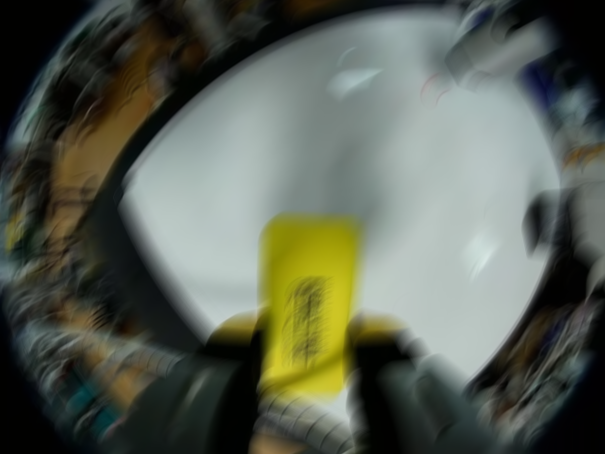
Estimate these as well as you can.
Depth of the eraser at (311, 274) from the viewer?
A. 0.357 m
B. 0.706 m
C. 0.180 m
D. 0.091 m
D.
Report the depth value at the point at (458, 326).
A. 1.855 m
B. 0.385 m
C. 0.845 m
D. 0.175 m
D.
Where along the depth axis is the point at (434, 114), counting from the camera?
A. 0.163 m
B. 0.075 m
A.
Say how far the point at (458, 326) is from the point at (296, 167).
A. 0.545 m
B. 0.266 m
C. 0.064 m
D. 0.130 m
B.
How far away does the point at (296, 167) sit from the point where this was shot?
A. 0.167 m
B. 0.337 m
A.
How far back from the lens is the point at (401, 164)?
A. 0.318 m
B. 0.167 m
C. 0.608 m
B.
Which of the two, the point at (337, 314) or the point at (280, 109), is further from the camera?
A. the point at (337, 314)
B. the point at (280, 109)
B.
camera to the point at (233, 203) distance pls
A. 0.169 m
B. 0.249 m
A.
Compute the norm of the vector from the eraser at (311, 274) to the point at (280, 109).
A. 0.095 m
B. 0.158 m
B.
